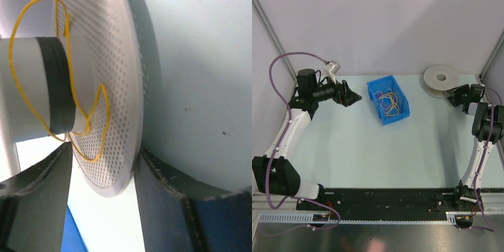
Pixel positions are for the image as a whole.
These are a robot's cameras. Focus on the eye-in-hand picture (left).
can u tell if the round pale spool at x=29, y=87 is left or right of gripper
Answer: Left, judging by the image.
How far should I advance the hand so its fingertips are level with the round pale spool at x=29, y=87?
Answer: The round pale spool at x=29, y=87 is 0.02 m ahead.
